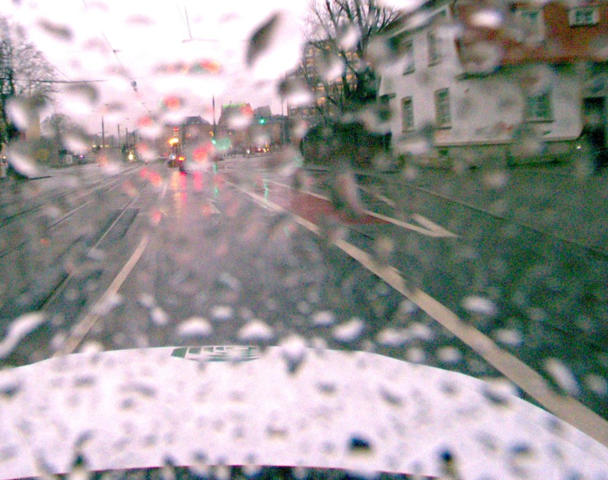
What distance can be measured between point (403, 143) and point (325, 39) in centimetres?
1629

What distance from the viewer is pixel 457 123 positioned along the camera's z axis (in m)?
25.9

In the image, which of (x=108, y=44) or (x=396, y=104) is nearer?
(x=108, y=44)

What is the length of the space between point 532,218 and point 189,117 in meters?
45.9

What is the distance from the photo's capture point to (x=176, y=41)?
29.3 meters

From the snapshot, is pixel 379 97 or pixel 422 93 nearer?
pixel 422 93

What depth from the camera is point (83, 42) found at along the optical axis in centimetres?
2744

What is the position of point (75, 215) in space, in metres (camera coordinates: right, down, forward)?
(-5.82, -0.54, 12.62)

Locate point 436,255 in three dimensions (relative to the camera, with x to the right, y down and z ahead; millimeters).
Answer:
(1753, 162, 7853)

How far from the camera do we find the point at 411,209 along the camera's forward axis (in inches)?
514

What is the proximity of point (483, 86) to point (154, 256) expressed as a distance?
21.1 metres

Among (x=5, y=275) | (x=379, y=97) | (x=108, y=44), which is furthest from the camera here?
(x=379, y=97)

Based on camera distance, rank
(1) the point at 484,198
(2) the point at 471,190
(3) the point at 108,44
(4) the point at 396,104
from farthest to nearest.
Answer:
(4) the point at 396,104 → (3) the point at 108,44 → (2) the point at 471,190 → (1) the point at 484,198

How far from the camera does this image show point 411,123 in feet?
101

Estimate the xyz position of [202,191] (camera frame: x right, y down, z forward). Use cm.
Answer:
(-1086, -498, 5428)

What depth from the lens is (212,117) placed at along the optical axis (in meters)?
57.2

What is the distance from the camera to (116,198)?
17054 mm

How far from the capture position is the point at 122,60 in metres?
28.7

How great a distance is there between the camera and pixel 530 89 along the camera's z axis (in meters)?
25.4

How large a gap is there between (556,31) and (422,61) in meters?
5.96

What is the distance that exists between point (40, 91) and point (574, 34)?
119 feet

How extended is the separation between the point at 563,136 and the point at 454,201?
13.7 meters

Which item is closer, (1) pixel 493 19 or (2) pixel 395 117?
(1) pixel 493 19
